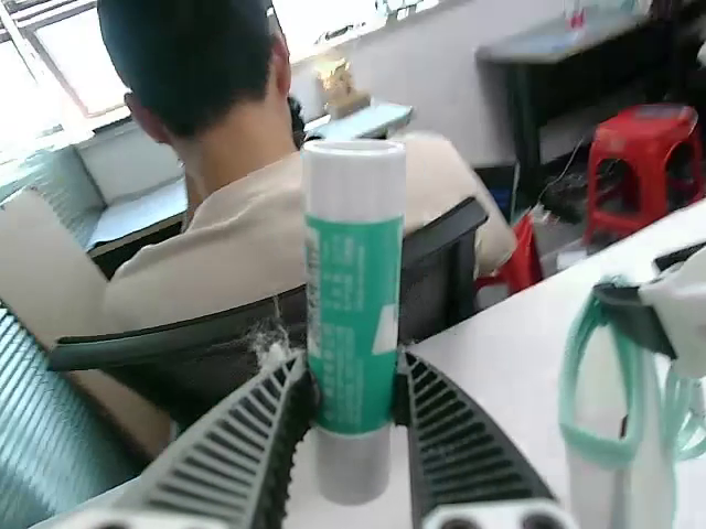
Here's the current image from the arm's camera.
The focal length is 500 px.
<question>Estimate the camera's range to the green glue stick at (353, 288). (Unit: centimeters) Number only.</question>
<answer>10.7</answer>
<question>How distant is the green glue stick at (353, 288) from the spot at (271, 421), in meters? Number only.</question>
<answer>0.032</answer>
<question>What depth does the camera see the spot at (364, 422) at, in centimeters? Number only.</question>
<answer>12.0</answer>
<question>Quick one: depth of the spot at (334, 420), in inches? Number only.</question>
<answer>4.8</answer>
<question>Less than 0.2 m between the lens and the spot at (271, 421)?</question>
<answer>yep</answer>
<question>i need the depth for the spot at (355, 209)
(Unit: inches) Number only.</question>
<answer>4.0</answer>
